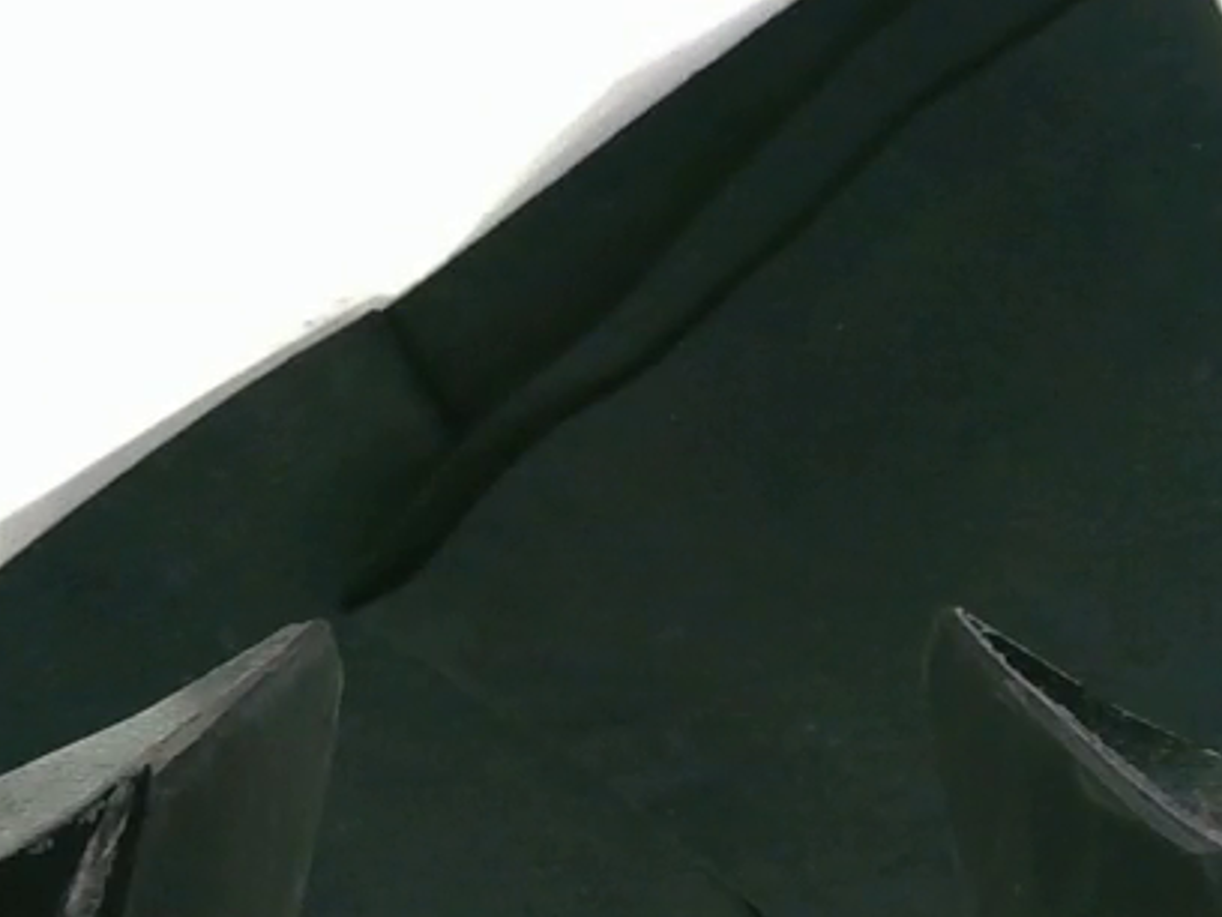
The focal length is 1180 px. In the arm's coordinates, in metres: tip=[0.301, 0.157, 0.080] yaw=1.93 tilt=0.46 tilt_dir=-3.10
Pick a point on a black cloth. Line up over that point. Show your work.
Black cloth: pixel (926, 313)
Going straight down, the gripper lands at: (572, 448)
Offset right in the picture: about 0.063 m
Offset up in the picture: about 0.022 m
Picture right, in the arm's axes = (cos(yaw), sin(yaw)) = (cos(1.93), sin(1.93)) = (-0.352, 0.936)
Picture up, in the arm's axes = (-sin(yaw), cos(yaw)) = (-0.936, -0.352)
Move = offset right * picture right + offset up * picture up = 0.063 * (-0.352, 0.936) + 0.022 * (-0.936, -0.352) = (-0.043, 0.051) m
Target = tip + move = (0.301, 0.157) + (-0.043, 0.051) = (0.258, 0.208) m
Distance to move = sqrt((-0.043)^2 + 0.051^2) = 0.067 m
Lined up before moving (within 0.02 m)? 0.067 >= 0.02, so no
